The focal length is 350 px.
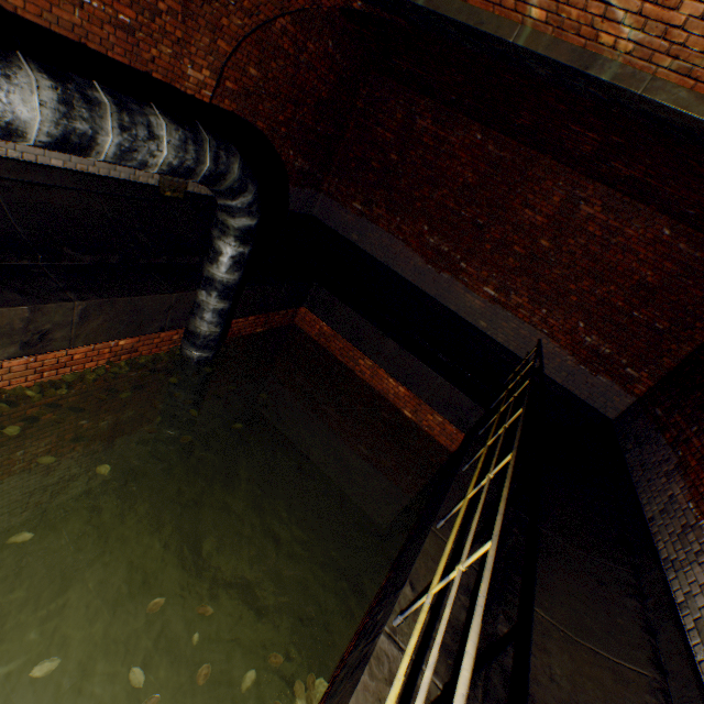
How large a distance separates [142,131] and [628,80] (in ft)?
14.2

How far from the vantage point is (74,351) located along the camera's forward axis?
14.9ft

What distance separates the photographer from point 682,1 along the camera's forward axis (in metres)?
2.36

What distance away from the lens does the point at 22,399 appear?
416 centimetres

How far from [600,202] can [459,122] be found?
3529mm

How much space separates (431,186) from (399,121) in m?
1.80

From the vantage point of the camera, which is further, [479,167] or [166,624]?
[479,167]

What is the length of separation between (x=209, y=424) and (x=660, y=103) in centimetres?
918

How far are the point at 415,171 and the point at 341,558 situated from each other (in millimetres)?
9421

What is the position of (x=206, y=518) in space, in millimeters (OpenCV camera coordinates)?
(-3236, 3701, 7816)

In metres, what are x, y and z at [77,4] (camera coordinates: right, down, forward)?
(-3.33, -4.21, 4.27)

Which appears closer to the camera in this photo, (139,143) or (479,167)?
(139,143)

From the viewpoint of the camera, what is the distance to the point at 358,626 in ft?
13.0

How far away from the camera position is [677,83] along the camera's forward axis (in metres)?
2.89

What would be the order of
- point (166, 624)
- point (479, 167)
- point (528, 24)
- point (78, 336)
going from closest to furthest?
point (528, 24)
point (78, 336)
point (166, 624)
point (479, 167)

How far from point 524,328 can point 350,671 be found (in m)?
7.55

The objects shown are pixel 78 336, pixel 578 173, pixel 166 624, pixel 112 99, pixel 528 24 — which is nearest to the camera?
pixel 112 99

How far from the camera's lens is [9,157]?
464 cm

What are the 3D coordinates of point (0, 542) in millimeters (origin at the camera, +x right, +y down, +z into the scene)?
(-5382, 2923, 5391)

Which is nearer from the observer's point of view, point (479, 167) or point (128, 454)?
point (128, 454)

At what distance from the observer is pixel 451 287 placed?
895 cm

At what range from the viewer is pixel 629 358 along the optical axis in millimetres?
7465

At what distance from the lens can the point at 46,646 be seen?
17.4ft
